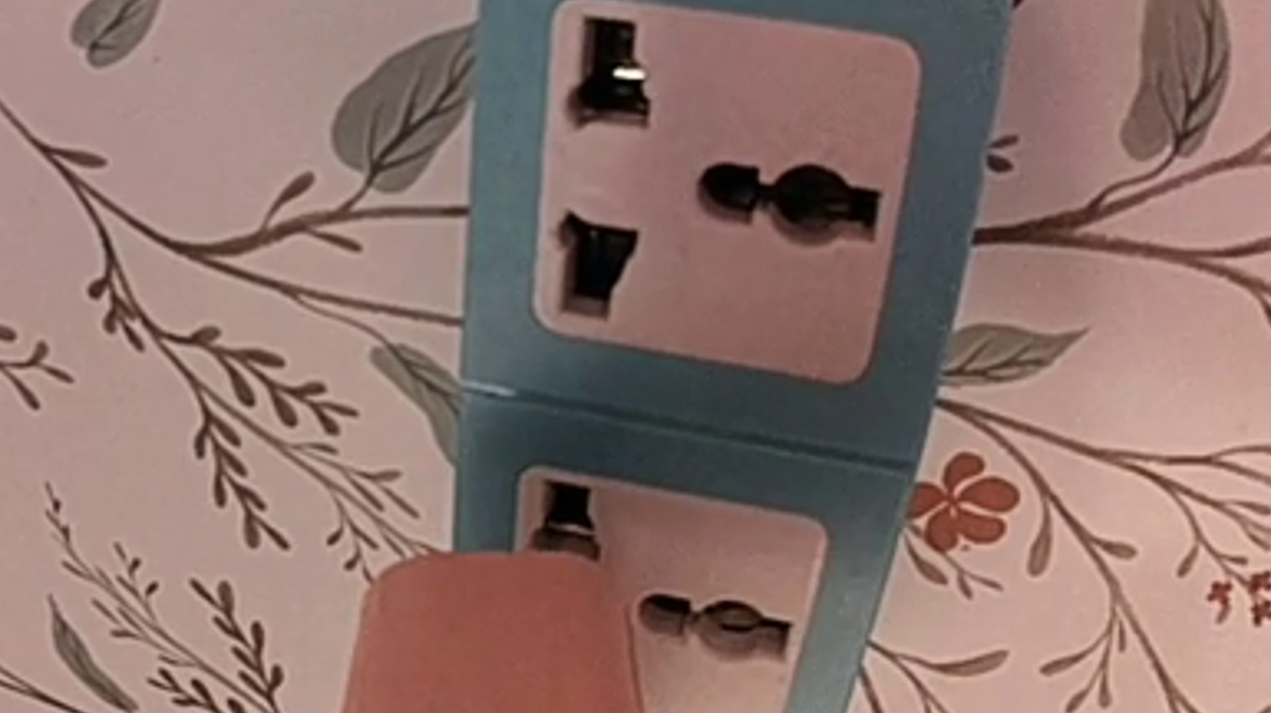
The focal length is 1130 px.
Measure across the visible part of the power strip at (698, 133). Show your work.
Actual span ~ 4.7 cm
Opposite edges: (478, 122), (986, 148)
Span in the image = sqrt((986 - 478)**2 + (148 - 122)**2) = 509 px
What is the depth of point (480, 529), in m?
0.122
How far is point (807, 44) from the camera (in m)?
0.095
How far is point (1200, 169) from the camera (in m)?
0.113
